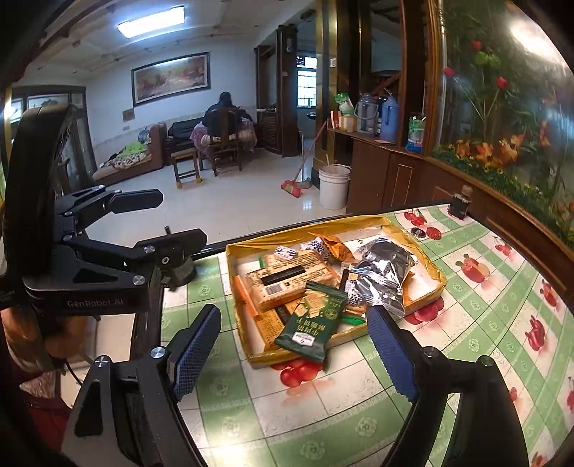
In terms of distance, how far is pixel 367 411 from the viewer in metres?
0.172

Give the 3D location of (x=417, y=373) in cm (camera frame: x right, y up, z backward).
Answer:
(4.5, -4.6, -6.2)

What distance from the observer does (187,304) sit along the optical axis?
28.6 cm

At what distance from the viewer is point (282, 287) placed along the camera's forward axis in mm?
264

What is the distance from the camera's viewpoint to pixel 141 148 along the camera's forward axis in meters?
3.497

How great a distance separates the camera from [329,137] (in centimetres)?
200.6

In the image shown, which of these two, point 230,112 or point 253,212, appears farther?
point 230,112

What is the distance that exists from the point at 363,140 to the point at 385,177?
347 mm

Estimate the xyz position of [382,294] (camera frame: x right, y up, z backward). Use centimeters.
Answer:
(10.3, -5.3, -23.5)

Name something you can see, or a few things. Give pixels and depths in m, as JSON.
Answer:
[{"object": "tan cracker pack", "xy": [287, 282], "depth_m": 0.271}, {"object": "silver foil bag", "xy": [384, 272], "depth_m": 0.249}, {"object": "dark green packet", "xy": [313, 325], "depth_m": 0.216}, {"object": "shallow yellow box lid", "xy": [424, 300], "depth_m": 0.252}]

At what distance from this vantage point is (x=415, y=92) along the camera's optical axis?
3.595 feet

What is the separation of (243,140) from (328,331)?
3.308 meters

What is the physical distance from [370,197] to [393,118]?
2.114ft

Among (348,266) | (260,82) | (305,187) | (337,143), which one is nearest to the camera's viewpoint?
(348,266)

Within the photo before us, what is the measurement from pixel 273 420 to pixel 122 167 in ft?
16.339

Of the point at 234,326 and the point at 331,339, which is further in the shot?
the point at 234,326

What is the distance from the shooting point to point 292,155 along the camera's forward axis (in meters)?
3.714

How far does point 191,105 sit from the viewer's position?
12.360ft
